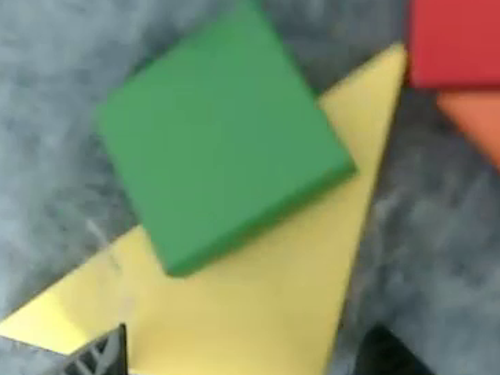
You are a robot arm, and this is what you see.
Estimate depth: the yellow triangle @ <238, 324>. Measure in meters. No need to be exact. Looks like 0.12 meters.
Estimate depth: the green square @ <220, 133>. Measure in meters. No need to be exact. Looks like 0.11 meters.
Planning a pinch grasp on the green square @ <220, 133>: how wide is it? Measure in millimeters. roughly 38 millimeters
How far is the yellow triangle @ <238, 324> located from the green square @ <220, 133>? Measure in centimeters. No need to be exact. 4 centimeters or so.
